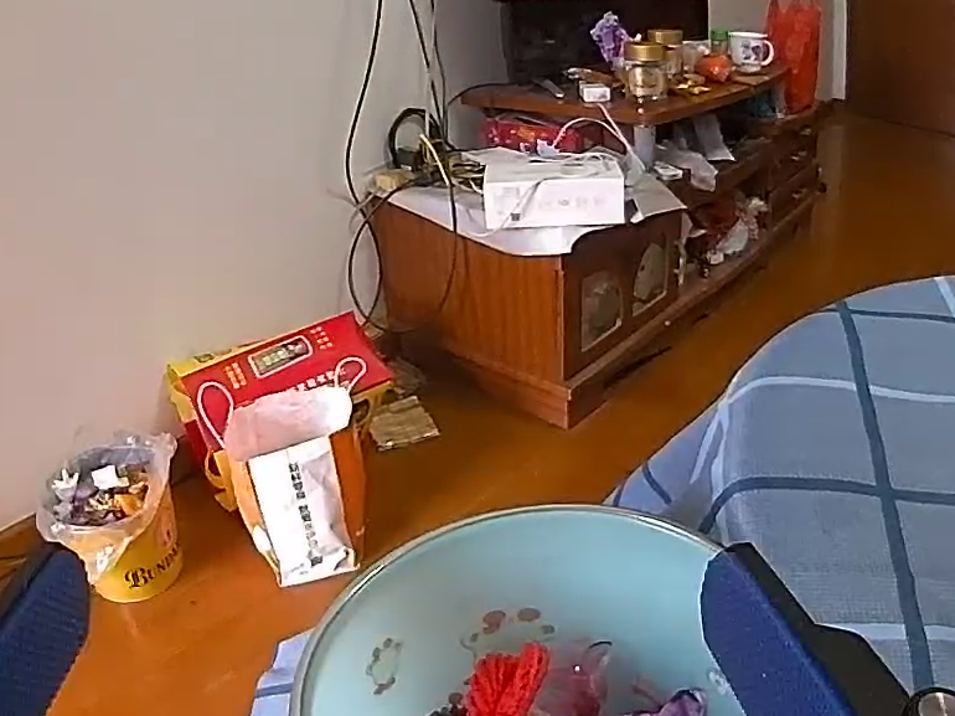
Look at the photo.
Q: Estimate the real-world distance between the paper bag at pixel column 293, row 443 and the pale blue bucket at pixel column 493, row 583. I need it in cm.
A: 72.0 cm
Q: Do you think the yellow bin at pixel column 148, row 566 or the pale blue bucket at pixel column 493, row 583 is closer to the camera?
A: the pale blue bucket
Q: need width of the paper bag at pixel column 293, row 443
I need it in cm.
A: 19.5 cm
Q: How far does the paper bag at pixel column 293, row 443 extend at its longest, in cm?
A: 29.9 cm
